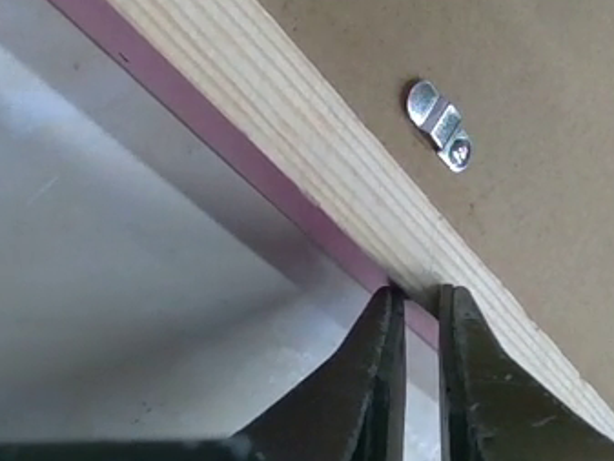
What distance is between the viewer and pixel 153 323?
13.6 centimetres

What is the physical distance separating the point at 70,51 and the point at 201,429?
70 millimetres

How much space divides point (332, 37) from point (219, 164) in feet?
0.10

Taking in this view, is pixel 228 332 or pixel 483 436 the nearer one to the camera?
pixel 483 436

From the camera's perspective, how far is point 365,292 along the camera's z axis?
0.16 metres

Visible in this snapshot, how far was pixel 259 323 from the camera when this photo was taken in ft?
0.49

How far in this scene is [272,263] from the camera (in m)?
0.15

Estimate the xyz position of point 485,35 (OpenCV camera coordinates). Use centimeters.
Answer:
(3.6, -4.0, 15.6)

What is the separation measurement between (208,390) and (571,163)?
9.9 centimetres

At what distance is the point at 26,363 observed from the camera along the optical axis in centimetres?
12.5

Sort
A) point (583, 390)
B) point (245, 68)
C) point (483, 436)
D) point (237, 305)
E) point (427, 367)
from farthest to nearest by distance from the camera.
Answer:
point (583, 390)
point (427, 367)
point (237, 305)
point (245, 68)
point (483, 436)

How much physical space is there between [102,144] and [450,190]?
0.07m

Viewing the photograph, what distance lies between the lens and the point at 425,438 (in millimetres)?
176

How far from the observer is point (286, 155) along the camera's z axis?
12.1cm

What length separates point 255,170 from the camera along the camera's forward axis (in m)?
0.14

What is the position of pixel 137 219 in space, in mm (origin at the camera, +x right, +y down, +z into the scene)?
(-26, -2, 130)

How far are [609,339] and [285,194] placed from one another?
118 millimetres

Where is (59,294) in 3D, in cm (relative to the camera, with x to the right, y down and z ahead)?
(-3.7, 0.9, 12.5)

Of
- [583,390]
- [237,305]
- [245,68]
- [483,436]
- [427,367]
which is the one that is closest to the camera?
[483,436]

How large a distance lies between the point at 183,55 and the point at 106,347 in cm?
5.1

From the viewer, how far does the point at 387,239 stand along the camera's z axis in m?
0.14

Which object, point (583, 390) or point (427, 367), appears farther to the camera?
point (583, 390)

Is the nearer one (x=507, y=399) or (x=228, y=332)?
(x=507, y=399)
